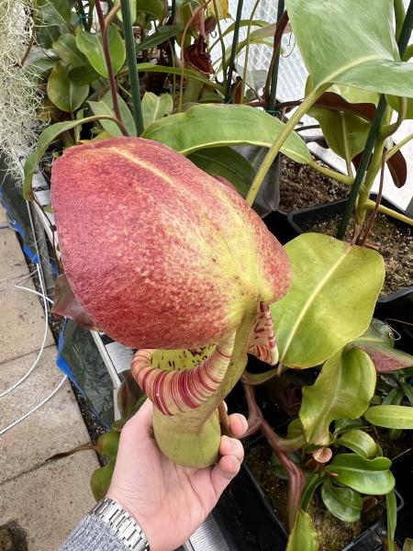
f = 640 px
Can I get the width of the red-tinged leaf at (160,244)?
The width across the red-tinged leaf at (160,244) works out to 14.8 centimeters.
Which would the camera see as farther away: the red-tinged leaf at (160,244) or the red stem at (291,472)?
Of the pair the red-tinged leaf at (160,244) and the red stem at (291,472), the one farther out is the red stem.
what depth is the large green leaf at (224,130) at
The depth of the large green leaf at (224,130) is 81.8 centimeters.
